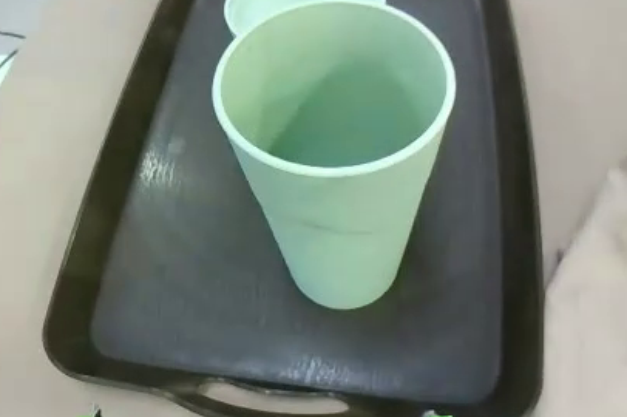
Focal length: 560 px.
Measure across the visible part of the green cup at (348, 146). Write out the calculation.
True size ≈ 8.1 cm
Edges: (253, 191), (455, 96)
Size in pixels = √((455 - 253)² + (191 - 96)²) = 223 px
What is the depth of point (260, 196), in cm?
21.8
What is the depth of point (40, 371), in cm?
34.2
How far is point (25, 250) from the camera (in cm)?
38.3
